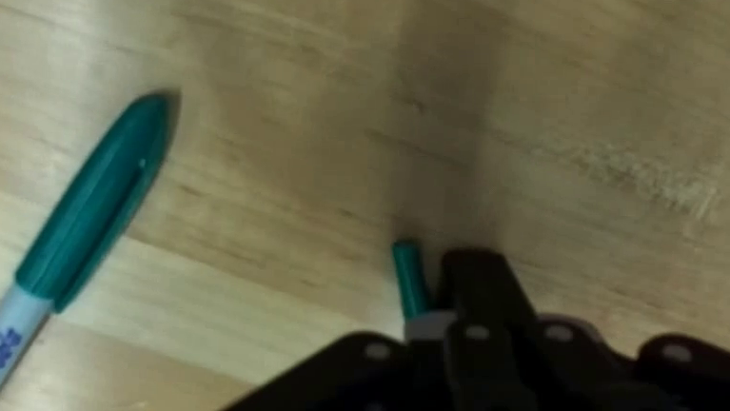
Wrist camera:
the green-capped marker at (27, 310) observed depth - 15.8 cm
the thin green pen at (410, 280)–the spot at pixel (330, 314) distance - 2.3 cm
